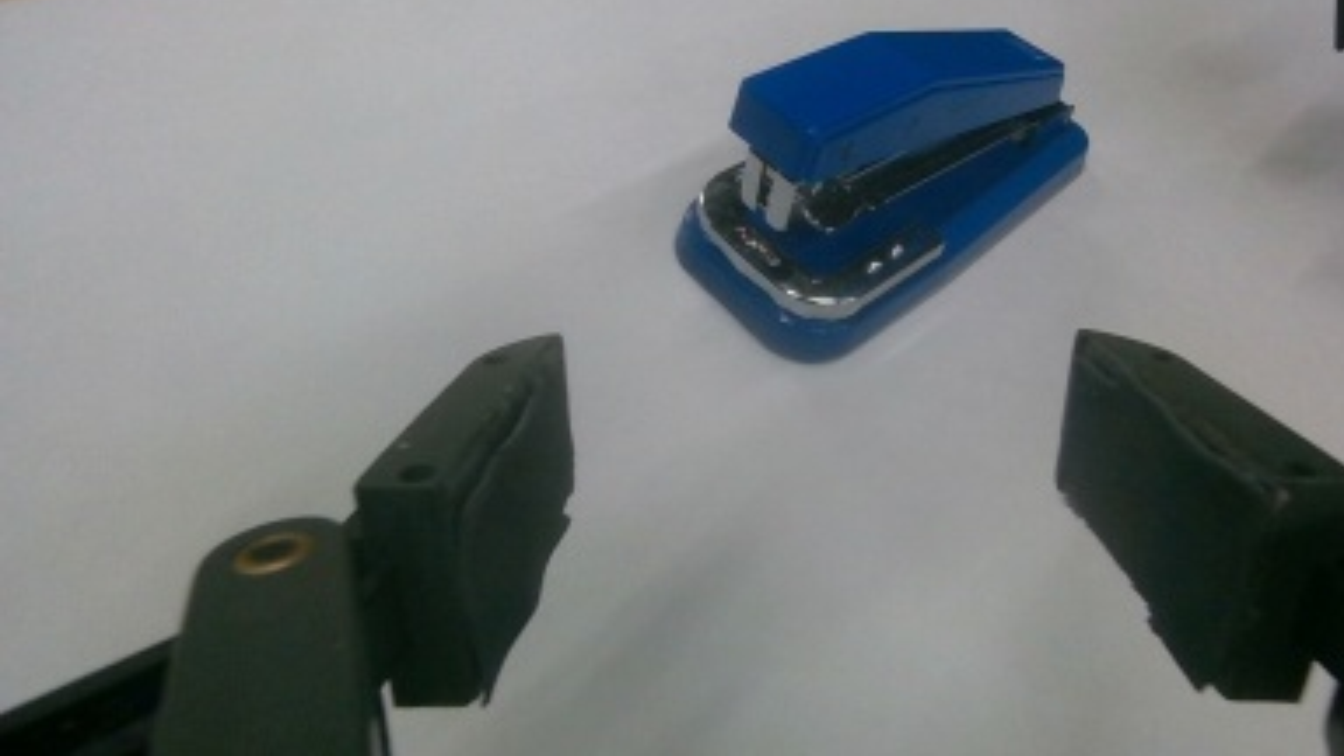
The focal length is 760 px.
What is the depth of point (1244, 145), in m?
0.265
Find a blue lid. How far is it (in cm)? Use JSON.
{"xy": [859, 103], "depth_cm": 16.1}
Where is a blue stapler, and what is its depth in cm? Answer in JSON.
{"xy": [915, 138], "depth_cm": 18.1}
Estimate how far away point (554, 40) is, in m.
0.259
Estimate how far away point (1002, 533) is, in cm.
16.4
